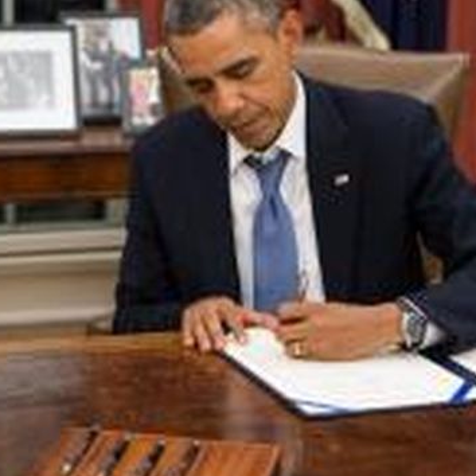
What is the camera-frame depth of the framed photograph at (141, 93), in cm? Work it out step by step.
Edges: (140, 61), (142, 131)
Real size across the line of sight ≈ 17.8 cm
Size in the image = sqrt((142 - 140)^2 + (131 - 61)^2) = 70 px
Focal length ≈ 1390 px
Distance from the camera = focal length * real size / size in the image = 1390 * 17.8 / 70 = 353.5 cm
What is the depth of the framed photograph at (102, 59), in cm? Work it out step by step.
Edges: (102, 11), (102, 121)
Real size across the line of sight ≈ 29.0 cm
Size in the image = 121 - 11 = 110 px
Distance from the camera = focal length * real size / size in the image = 1390 * 29.0 / 110 = 366.5 cm
